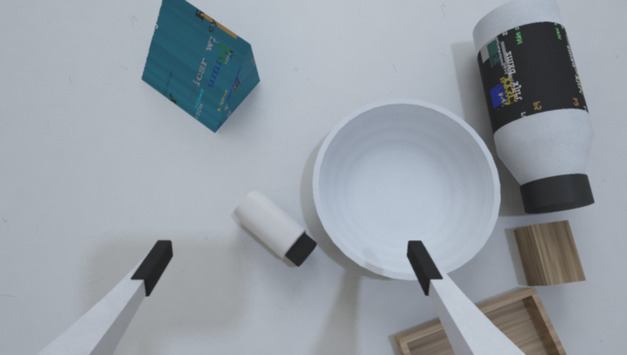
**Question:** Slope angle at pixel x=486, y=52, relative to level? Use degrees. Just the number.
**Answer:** 77

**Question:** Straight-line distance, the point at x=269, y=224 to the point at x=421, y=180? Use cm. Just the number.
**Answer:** 8.6

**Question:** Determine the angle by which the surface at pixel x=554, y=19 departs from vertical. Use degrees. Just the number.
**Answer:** 68

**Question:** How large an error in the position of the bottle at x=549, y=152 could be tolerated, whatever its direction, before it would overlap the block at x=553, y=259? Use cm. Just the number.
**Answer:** 0.6

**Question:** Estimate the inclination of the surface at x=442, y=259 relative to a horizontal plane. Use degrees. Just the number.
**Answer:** 58

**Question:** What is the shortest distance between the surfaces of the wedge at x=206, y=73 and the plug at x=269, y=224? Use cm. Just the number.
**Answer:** 4.6

